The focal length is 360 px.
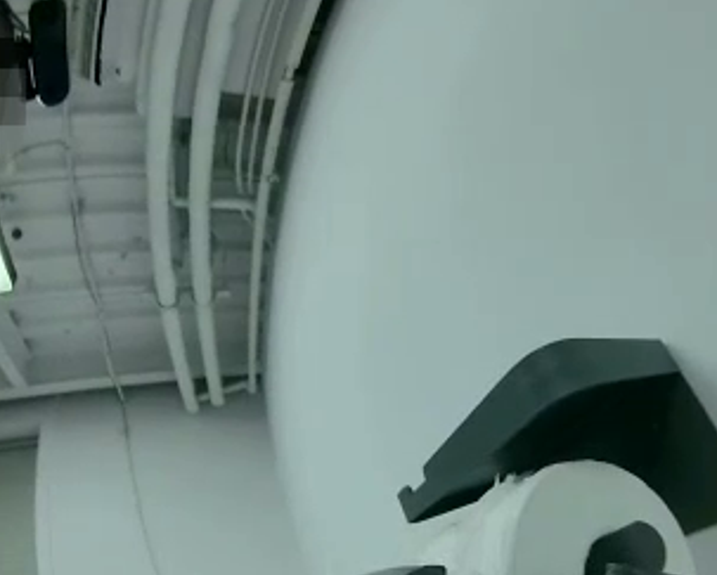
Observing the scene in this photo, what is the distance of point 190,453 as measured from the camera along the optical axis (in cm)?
221.6

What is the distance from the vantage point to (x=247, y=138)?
1.610 meters

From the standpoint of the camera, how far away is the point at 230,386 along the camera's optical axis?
2505 mm

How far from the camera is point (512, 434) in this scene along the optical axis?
0.381 feet

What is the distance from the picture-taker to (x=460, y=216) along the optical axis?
0.334m

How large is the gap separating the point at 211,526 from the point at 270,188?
1782mm

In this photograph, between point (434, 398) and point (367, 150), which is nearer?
point (434, 398)

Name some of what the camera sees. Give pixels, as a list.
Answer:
- holder (588, 412)

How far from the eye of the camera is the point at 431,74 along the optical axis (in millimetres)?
431

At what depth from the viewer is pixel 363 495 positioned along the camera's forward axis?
584 mm

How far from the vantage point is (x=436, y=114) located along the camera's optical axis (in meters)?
0.405

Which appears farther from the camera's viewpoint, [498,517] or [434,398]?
[434,398]

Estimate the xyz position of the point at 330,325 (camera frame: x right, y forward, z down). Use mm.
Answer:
(-59, 773, 76)

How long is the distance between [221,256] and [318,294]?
1.462 metres

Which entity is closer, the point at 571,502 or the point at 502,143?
the point at 571,502

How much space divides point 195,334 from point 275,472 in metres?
0.948

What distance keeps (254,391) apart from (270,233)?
1.232 meters

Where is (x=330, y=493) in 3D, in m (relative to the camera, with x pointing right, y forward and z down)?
(-0.101, 0.827, 0.490)
